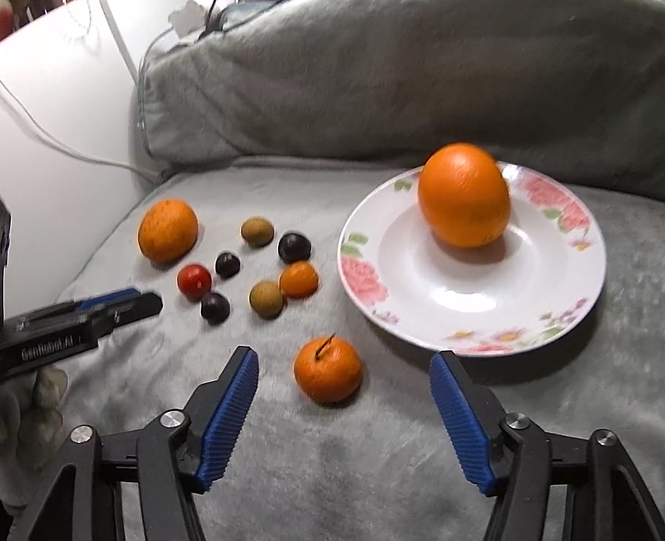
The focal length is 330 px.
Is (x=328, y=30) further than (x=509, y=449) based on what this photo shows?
Yes

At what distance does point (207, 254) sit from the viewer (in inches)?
12.54

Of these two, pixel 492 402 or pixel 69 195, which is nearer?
pixel 492 402

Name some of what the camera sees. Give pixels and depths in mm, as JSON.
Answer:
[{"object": "big orange", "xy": [464, 194], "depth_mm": 189}, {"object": "small mandarin", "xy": [327, 369], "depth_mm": 166}]

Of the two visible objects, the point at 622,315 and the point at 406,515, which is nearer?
the point at 406,515

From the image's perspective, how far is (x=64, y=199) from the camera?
0.370 meters

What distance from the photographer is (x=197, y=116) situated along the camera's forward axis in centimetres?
41.8

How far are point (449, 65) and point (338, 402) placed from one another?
0.867 feet

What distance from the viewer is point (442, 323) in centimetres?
18.0

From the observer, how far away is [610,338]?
144 mm

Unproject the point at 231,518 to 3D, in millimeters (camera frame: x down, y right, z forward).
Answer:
(135, -56, 136)

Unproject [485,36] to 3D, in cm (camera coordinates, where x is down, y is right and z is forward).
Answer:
(-18.4, 11.9, 19.0)

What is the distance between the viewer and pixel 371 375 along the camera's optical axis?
18.4cm

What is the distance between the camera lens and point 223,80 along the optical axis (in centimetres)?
33.8

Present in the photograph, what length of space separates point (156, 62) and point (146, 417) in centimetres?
50.2

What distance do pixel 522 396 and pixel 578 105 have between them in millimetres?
234

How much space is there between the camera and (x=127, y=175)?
461mm

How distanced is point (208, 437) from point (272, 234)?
24.4 cm
